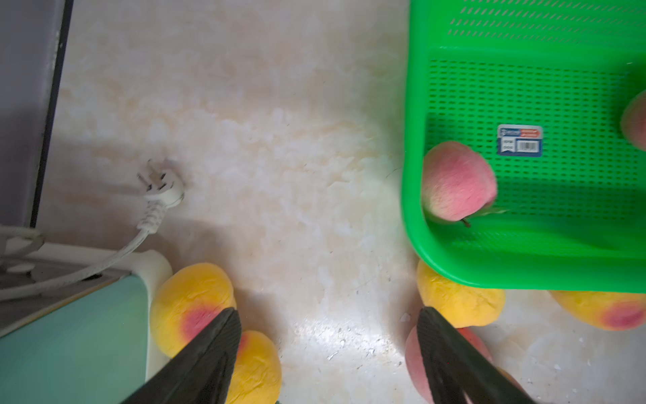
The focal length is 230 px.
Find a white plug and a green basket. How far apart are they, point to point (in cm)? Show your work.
White plug: pixel (164, 187), depth ≈ 23.2 cm
Green basket: pixel (514, 62), depth ≈ 26.4 cm
Offset in the image plane ≈ 41.2 cm
Depth offset = 26.4 - 23.2 = 3.2 cm
Total distance = √(offset in the image plane² + depth offset²) = √(41.2² + 3.2²) = 41.3 cm
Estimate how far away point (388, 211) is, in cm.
26.6
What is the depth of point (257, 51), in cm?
26.2
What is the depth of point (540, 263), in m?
0.18
